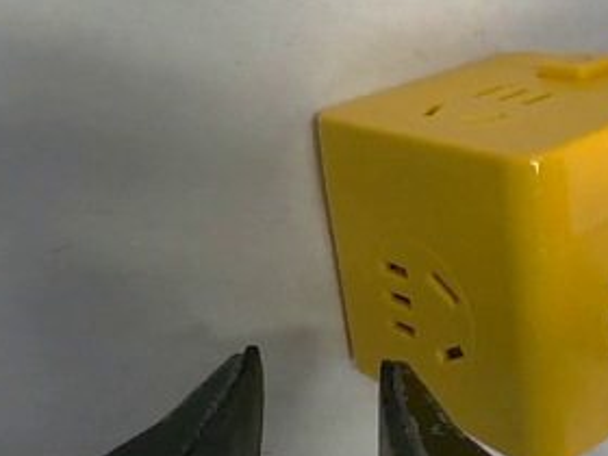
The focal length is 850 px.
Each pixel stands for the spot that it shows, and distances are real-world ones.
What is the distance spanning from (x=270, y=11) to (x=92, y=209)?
0.161 feet

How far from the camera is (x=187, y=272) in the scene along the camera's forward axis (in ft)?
0.534

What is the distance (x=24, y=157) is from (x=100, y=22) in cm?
2.5

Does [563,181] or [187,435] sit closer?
[187,435]

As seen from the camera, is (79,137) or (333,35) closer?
(79,137)

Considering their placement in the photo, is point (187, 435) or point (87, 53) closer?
point (187, 435)

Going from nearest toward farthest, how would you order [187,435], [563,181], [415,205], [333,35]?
[187,435] → [563,181] → [415,205] → [333,35]

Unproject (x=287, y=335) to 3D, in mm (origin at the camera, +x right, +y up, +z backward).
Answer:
(-3, -23, -179)

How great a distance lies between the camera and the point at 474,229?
13.6cm

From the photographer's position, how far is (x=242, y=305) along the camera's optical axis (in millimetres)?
171

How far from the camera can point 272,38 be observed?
162 millimetres

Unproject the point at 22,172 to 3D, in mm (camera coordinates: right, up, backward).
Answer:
(-46, 9, -142)

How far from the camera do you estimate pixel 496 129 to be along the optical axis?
5.44 inches

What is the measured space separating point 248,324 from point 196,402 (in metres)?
0.054

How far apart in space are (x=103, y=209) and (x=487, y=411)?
76 millimetres

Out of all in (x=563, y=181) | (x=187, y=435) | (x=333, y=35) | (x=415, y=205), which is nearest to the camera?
(x=187, y=435)

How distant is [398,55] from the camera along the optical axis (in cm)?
17.9

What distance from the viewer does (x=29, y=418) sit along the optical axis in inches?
5.97

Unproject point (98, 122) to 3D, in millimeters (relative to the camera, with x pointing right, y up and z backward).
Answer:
(-35, 18, -147)

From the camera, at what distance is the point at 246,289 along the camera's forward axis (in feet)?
0.560

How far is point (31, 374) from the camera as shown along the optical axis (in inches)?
5.91

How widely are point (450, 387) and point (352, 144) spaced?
49mm

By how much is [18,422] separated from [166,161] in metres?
0.053
